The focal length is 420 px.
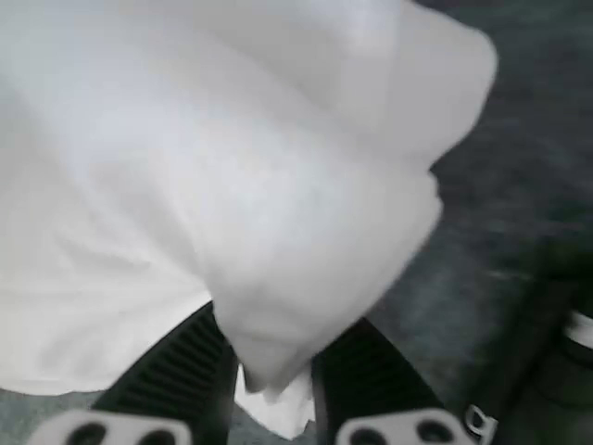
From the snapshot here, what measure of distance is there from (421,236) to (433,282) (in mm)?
18

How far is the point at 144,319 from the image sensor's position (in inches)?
7.03

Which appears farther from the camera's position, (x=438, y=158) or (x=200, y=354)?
(x=438, y=158)

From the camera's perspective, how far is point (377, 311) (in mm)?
165

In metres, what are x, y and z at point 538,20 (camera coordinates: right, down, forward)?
(0.065, -0.053, 0.112)

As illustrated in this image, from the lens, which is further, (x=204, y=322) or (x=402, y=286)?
(x=402, y=286)

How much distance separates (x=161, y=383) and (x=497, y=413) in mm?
135

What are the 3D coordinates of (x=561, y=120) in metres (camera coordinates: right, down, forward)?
(0.079, -0.029, 0.124)

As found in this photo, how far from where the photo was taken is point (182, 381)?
0.10 metres

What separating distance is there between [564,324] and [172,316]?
148 mm

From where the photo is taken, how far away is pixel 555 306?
5.93 inches

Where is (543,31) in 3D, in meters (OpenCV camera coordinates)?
(0.067, -0.050, 0.113)

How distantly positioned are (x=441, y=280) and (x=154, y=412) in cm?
10.8

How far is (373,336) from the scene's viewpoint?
12.2 centimetres

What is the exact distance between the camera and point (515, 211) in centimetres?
14.0

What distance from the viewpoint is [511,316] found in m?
0.16

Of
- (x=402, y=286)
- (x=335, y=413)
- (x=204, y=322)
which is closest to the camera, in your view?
(x=335, y=413)

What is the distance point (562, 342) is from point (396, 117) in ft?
0.32

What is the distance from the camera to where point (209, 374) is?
10.8 cm

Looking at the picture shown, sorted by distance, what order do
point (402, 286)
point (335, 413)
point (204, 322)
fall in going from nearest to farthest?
1. point (335, 413)
2. point (204, 322)
3. point (402, 286)

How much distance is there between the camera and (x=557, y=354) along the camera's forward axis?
14.7 cm

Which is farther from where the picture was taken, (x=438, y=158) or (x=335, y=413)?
(x=438, y=158)

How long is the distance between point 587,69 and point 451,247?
0.07 meters
